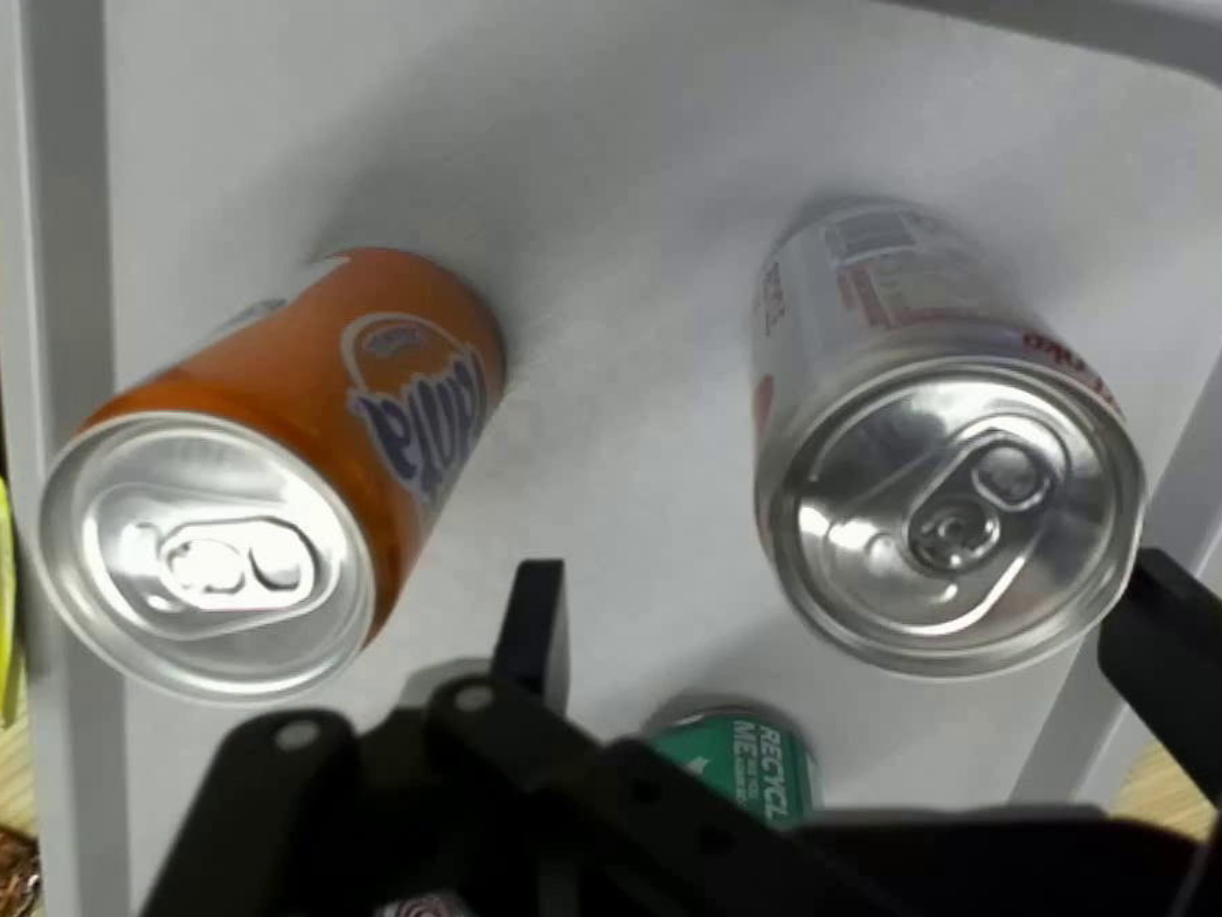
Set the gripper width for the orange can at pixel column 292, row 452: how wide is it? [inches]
Maybe 2.1 in.

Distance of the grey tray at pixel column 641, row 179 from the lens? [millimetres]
Somewhere near 229 mm.

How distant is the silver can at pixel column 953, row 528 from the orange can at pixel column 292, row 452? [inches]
I get 3.9 in.

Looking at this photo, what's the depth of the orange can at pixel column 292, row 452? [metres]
The depth is 0.150 m.

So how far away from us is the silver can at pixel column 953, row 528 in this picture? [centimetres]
Looks like 14.6 cm.

